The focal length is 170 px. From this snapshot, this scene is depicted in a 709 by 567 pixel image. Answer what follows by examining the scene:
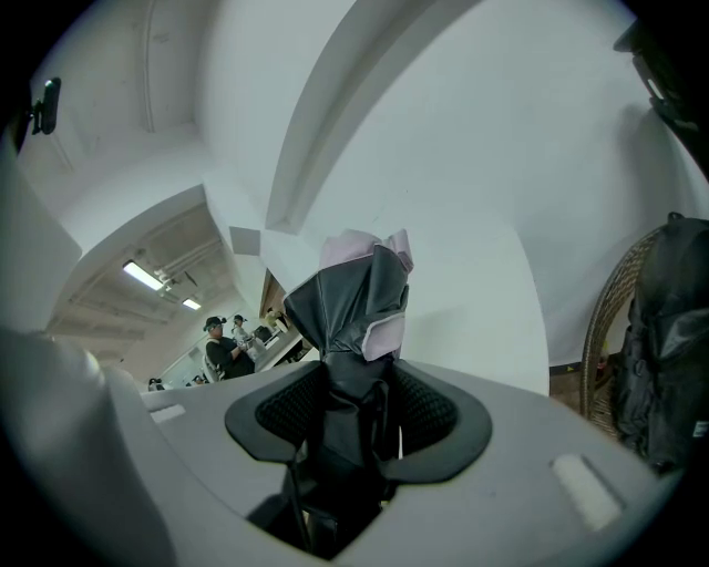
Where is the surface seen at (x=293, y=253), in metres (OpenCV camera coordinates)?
(-0.397, -0.168, 1.029)

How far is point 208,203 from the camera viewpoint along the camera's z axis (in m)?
1.00

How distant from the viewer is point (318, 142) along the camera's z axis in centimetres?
57.4

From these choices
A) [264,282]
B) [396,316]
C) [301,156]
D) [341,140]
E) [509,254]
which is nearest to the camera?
[396,316]

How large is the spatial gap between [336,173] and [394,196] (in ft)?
0.91

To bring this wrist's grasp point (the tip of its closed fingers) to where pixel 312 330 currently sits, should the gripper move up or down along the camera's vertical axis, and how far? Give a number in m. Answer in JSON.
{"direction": "up", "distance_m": 0.019}

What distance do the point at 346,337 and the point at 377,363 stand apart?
2.6 centimetres

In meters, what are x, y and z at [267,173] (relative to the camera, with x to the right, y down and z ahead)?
(-0.404, -0.491, 0.645)

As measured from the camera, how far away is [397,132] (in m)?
0.40

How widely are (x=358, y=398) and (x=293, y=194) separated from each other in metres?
1.01

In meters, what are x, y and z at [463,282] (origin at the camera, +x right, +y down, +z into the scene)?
(0.302, 0.010, 0.415)

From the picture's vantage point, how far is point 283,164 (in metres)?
0.59

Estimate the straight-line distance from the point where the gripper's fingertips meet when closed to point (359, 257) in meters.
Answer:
0.07

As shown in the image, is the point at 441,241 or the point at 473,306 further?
the point at 441,241

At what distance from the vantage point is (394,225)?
60.5 centimetres

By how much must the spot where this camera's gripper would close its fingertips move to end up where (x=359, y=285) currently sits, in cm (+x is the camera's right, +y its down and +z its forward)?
(1.0, -4.9, 0.1)

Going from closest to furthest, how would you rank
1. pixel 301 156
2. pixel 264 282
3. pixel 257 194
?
pixel 301 156 → pixel 257 194 → pixel 264 282

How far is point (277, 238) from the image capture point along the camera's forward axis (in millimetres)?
1008

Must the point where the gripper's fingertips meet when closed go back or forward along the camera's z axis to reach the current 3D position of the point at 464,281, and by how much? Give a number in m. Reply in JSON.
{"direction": "forward", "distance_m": 0.306}

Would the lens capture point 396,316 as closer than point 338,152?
Yes

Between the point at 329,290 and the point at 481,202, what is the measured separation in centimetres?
51.7

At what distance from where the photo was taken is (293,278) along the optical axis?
1.03 m

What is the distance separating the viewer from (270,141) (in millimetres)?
515

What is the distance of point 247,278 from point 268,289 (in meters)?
0.60

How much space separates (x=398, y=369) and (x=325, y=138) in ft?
2.57

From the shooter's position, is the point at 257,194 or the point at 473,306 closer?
the point at 473,306

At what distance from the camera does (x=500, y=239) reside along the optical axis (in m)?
0.40
